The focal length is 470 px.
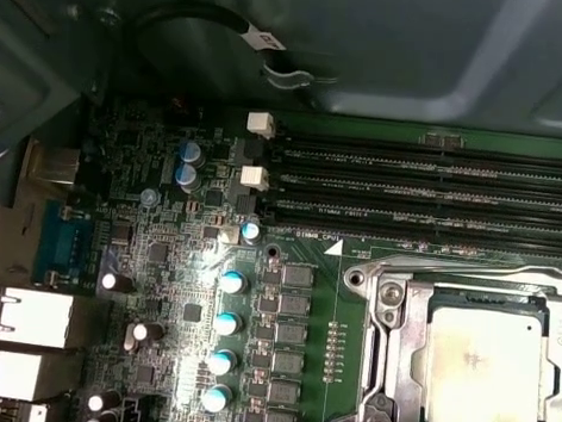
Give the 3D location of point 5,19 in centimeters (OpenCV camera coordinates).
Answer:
(-6.2, -4.3, 11.3)

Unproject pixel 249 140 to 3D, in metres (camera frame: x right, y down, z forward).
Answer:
(-0.011, -0.025, 0.169)

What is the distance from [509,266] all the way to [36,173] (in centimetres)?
16.9

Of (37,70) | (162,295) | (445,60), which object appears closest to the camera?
(37,70)

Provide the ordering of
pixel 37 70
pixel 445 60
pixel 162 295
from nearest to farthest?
pixel 37 70 → pixel 445 60 → pixel 162 295

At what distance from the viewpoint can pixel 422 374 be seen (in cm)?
15.7

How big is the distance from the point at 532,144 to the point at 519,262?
0.046 metres

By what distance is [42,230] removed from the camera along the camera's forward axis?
0.568ft

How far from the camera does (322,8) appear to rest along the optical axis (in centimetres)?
13.6

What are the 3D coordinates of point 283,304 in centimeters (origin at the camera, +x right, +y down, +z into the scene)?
(0.1, 3.3, 16.6)

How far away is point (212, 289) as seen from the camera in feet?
0.578

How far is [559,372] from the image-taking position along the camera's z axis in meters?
0.152

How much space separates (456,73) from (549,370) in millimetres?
106

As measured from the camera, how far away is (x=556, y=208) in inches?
6.67

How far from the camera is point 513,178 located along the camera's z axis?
0.569 ft

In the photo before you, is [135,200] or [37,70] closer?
[37,70]

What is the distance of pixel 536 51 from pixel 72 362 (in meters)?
0.180

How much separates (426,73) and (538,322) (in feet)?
0.309

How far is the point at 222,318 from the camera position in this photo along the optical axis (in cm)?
16.5

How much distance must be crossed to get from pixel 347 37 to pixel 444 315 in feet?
0.320

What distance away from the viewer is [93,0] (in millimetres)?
138

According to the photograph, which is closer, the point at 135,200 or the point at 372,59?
the point at 372,59

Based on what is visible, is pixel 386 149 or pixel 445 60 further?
pixel 386 149
